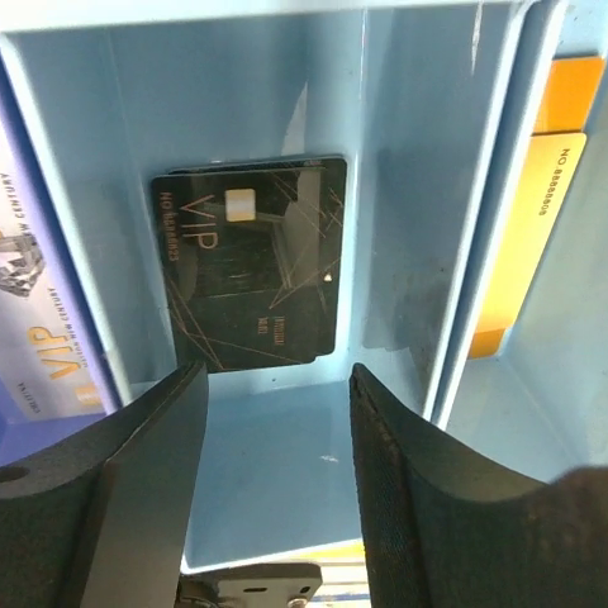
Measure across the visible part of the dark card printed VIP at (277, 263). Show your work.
True size ≈ 5.9 cm
Endpoints: (163, 273), (340, 259)
Size in the image = sqrt((340 - 163)^2 + (273 - 259)^2) = 178 px
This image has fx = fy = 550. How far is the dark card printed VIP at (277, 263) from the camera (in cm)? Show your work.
Distance = focal length * true size / size in the image = 550 * 5.9 / 178 = 18.2 cm
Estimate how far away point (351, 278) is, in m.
0.199
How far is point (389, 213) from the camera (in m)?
0.155
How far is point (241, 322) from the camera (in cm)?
19.7
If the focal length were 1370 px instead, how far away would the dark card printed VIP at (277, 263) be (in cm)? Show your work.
Distance = focal length * true size / size in the image = 1370 * 5.9 / 178 = 45.4 cm
